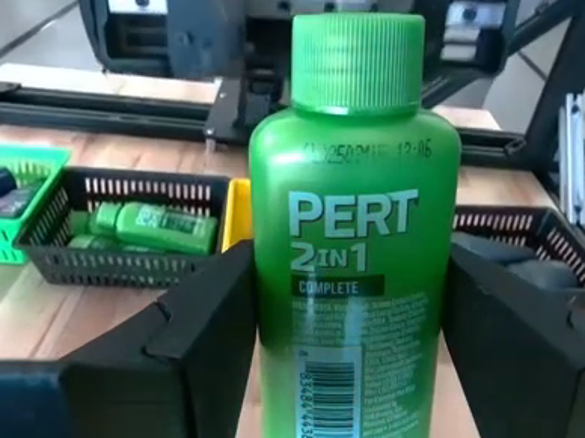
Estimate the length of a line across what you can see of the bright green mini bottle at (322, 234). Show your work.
True size ≈ 3.6 cm
Opposite edges: (255, 234), (448, 234)
Size in the image = 448 - 255 = 193 px
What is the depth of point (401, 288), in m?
0.088
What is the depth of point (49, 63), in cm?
281.5
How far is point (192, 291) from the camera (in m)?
0.079
